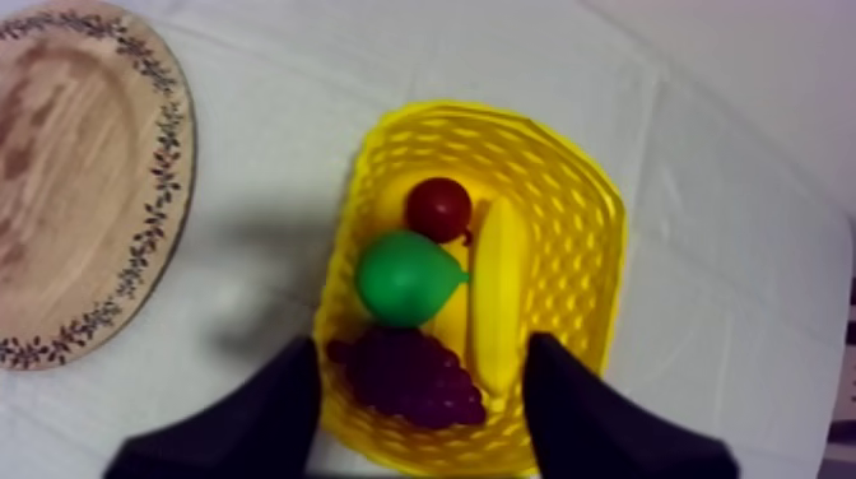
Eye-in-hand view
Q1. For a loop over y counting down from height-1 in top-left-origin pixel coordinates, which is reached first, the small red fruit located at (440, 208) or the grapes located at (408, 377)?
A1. the grapes

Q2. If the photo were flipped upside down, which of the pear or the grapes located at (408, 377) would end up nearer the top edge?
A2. the grapes

